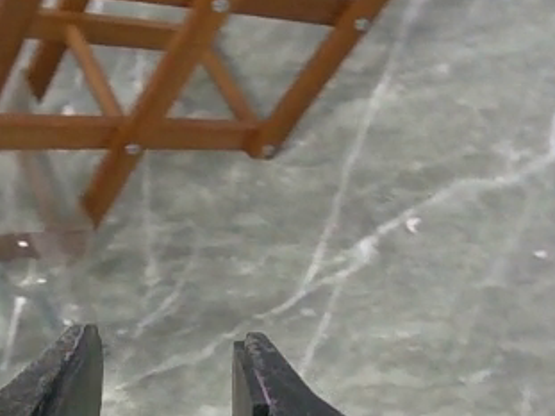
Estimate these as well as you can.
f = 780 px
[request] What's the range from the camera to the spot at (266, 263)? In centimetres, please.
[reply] 50.2 cm.
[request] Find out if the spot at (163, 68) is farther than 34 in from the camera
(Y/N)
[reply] N.
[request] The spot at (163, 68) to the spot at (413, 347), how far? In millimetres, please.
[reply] 216 mm.
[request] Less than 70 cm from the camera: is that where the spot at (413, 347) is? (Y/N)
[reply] Y.
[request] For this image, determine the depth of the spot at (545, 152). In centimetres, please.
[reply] 50.9 cm.
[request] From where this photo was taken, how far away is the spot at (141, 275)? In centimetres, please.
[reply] 51.3 cm.
